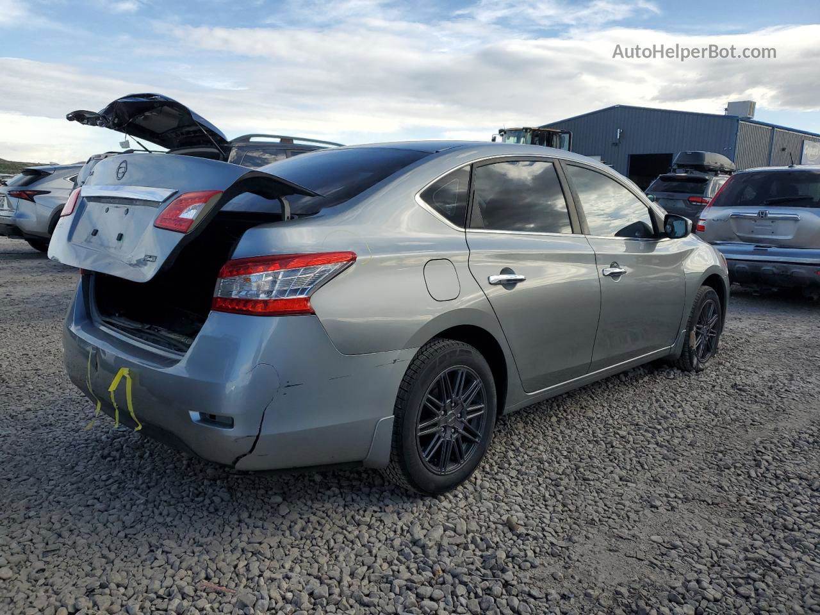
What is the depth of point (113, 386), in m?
2.688
